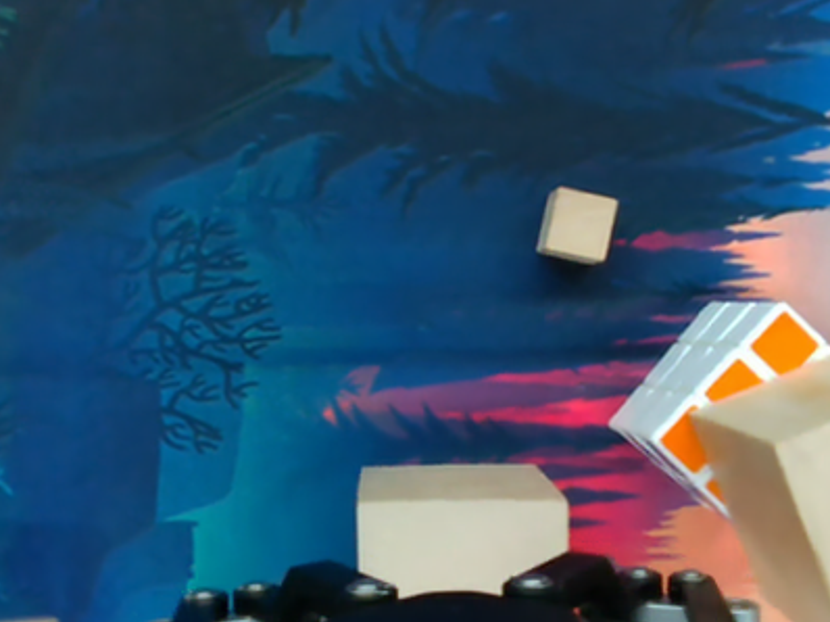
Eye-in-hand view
Operator: Tell me how wide the tiny cube at column 580, row 211 is. (in inches)
Robot: 0.9 inches
Operator: How much distance separates the camera from the block at column 459, row 522, in inches?
Robot: 10.2 inches
